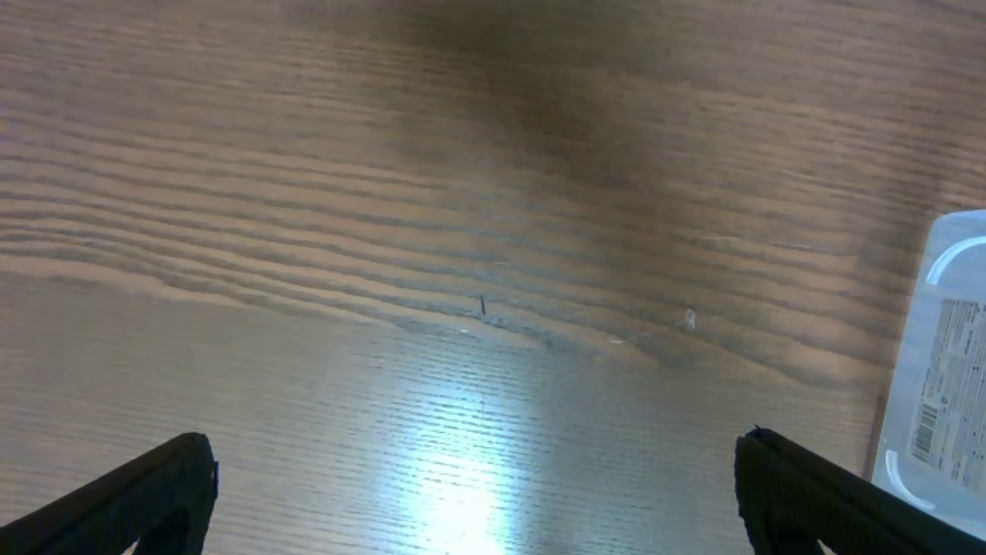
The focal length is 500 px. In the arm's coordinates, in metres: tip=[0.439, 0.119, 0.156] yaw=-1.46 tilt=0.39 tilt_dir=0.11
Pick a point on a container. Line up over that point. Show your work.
Container: pixel (929, 464)
Going straight down, the gripper lands at: (493, 322)
Offset right in the picture ≈ 0.206 m
Offset up in the picture ≈ -0.060 m
Picture right, in the arm's axes = (cos(yaw), sin(yaw)) = (cos(-1.46), sin(-1.46)) = (0.111, -0.994)
Picture up, in the arm's axes = (-sin(yaw), cos(yaw)) = (0.994, 0.111)
Move = offset right × picture right + offset up × picture up = 0.206 × (0.111, -0.994) + (-0.060) × (0.994, 0.111) = (-0.037, -0.211) m
New position = tip + move = (0.439, 0.119) + (-0.037, -0.211) = (0.402, -0.092) m
Distance to move = √((-0.037)² + (-0.211)²) = 0.214 m
Lined up to begin with (within 0.02 m)? 0.214 ≥ 0.02, so no
